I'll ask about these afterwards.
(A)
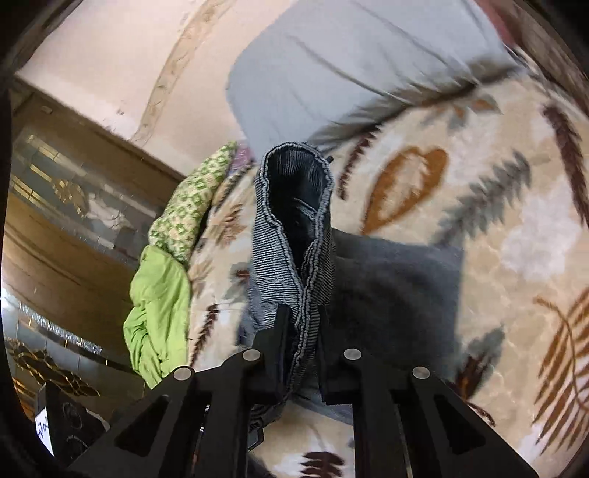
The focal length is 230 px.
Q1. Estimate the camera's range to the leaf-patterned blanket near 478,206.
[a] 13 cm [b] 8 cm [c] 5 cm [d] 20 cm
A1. d

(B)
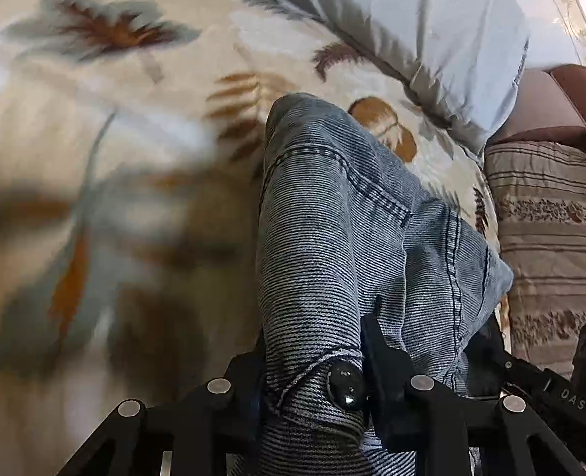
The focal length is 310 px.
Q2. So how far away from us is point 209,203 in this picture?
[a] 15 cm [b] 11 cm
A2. a

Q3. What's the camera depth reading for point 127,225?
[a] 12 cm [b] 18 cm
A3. a

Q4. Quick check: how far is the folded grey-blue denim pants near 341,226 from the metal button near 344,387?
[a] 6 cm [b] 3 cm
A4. a

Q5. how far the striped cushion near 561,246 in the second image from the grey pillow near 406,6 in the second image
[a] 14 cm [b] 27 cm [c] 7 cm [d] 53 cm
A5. d

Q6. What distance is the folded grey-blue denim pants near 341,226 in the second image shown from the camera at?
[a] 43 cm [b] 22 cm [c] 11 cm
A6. c

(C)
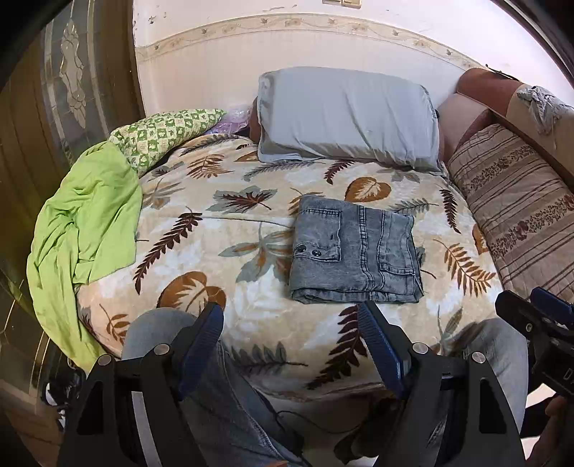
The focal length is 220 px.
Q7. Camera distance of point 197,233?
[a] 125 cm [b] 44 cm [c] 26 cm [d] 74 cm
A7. b

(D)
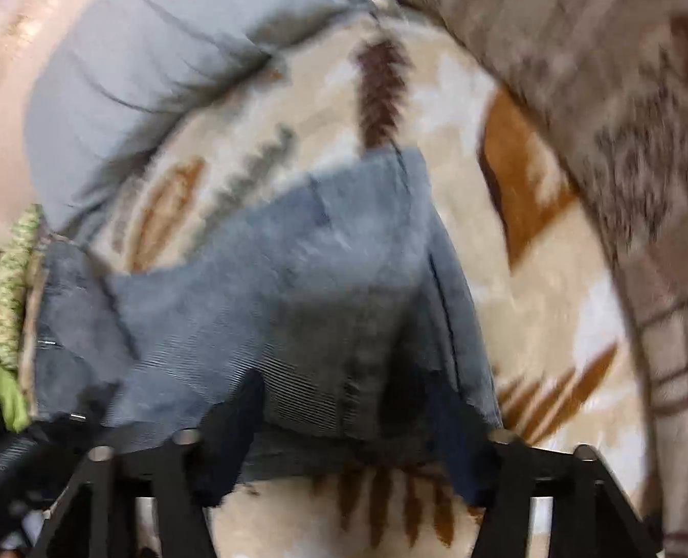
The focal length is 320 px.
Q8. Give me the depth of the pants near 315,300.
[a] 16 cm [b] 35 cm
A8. a

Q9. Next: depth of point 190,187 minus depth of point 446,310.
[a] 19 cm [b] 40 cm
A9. a

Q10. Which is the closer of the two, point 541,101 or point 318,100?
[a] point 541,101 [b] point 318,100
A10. a

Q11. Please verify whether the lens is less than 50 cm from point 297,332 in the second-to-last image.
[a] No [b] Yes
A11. b

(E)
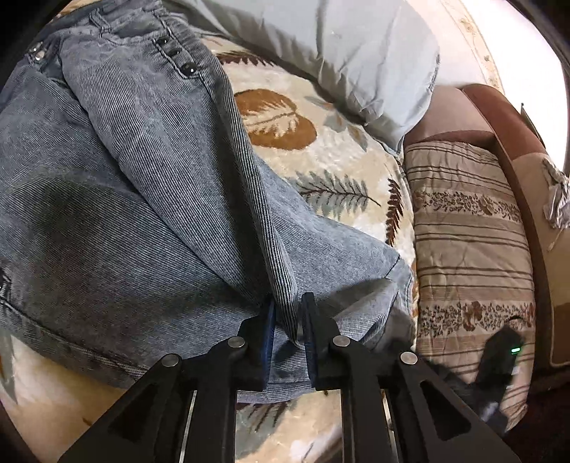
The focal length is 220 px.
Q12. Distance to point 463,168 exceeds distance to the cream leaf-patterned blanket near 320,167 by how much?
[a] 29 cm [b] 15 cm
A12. b

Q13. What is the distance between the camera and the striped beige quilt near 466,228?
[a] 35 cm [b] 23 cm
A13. a

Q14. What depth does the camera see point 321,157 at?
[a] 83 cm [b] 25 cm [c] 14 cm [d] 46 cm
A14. b

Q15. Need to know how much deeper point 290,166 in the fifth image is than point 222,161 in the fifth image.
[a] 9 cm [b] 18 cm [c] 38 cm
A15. a

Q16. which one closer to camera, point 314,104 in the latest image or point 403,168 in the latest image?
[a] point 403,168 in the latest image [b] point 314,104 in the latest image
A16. b

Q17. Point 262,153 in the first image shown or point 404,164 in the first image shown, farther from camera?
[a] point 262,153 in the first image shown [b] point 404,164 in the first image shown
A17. a

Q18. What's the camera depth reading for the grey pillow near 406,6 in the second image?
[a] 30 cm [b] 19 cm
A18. a

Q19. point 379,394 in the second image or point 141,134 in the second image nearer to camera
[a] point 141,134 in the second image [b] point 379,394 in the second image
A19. b

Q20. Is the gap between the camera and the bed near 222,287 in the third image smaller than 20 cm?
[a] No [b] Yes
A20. a

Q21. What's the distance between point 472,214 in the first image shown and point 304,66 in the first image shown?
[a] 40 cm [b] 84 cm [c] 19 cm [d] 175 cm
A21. a

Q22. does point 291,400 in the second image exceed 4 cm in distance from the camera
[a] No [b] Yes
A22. b

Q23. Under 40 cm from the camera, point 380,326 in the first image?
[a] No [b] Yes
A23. b

